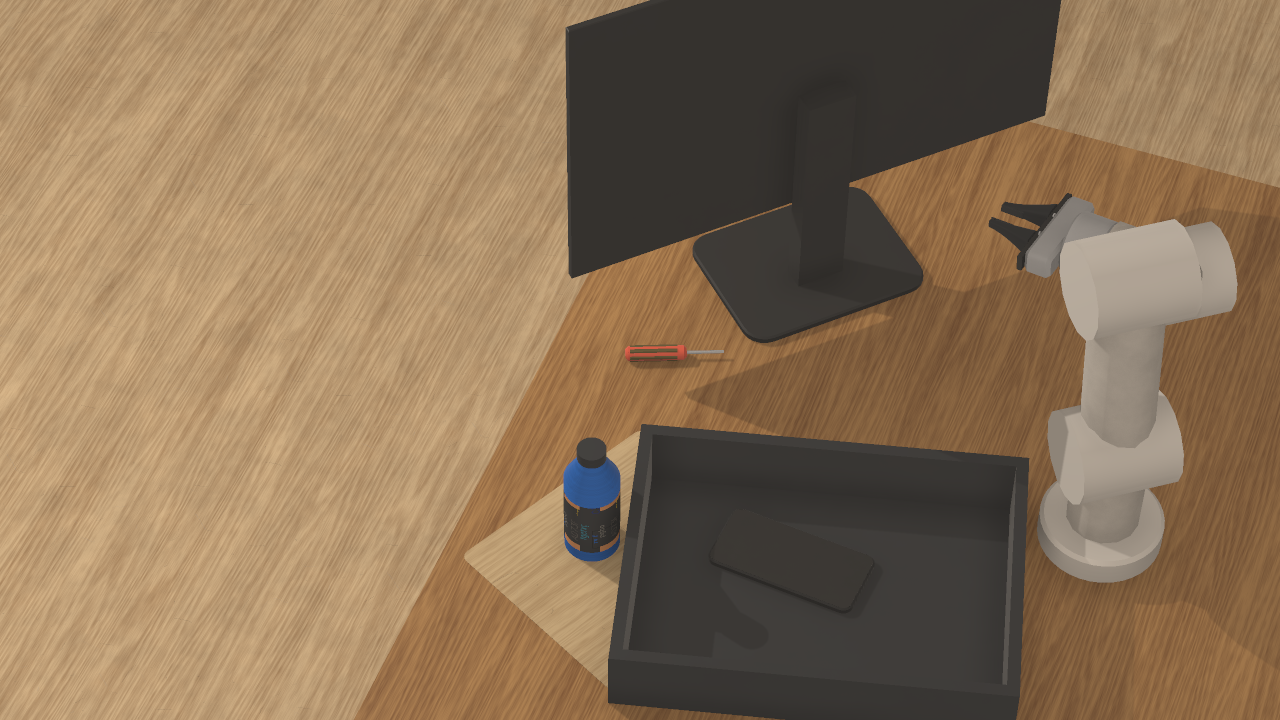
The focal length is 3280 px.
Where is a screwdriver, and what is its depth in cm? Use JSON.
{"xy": [661, 352], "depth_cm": 353.3}
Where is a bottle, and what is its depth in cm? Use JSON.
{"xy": [591, 503], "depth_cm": 329.2}
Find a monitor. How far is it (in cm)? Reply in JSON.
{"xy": [782, 134], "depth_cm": 345.1}
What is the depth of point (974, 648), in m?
3.292
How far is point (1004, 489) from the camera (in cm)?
338.4
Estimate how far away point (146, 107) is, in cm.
491.3
